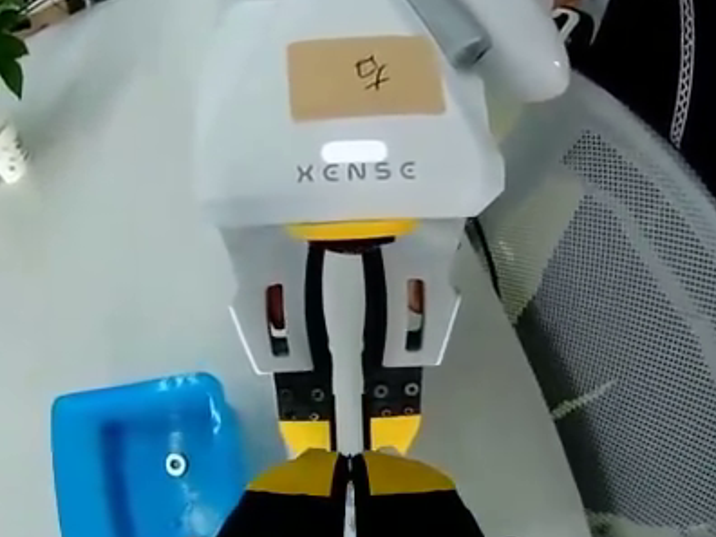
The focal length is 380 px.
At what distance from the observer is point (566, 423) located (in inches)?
9.85

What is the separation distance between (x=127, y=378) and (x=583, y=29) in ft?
7.732

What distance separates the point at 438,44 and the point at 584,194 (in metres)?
0.251

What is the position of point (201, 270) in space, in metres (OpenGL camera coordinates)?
(-0.126, -0.001, -0.291)

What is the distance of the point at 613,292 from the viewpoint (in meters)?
0.236

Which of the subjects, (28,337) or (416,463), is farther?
(28,337)

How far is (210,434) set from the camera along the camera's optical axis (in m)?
0.218

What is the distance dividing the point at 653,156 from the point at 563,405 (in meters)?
0.198

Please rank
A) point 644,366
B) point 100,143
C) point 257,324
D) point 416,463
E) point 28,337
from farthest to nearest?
1. point 100,143
2. point 28,337
3. point 644,366
4. point 257,324
5. point 416,463

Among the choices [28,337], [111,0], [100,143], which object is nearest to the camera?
[28,337]

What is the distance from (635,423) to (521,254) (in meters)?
0.171

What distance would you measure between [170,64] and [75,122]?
18.2 centimetres

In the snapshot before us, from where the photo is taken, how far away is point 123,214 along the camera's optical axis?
1.060 feet

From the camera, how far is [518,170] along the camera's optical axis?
0.292m

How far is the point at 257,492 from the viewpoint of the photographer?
0.077m

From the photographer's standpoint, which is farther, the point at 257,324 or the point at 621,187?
the point at 621,187

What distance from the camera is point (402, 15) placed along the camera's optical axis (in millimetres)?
58

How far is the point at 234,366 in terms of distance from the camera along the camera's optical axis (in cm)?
24.8

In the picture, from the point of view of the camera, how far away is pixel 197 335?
26.0 centimetres

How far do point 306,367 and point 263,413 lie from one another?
11.7cm

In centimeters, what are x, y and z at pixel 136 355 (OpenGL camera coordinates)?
(-16.6, -6.4, -24.7)

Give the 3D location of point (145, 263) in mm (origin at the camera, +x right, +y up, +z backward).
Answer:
(-182, 6, -293)

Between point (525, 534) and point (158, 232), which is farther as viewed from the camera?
point (158, 232)
